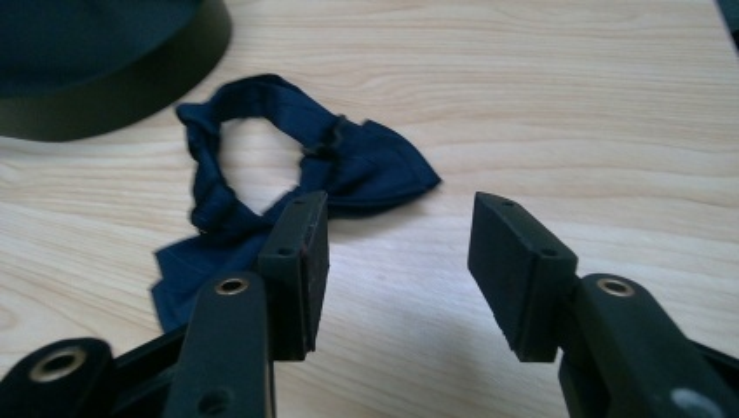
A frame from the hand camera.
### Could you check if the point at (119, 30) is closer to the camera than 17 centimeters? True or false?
False

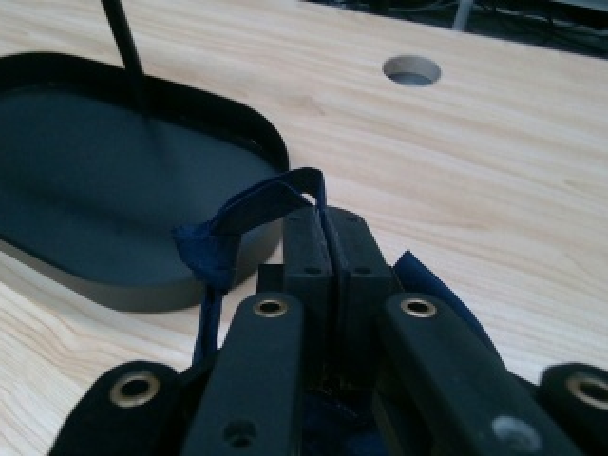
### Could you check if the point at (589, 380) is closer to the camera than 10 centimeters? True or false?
True

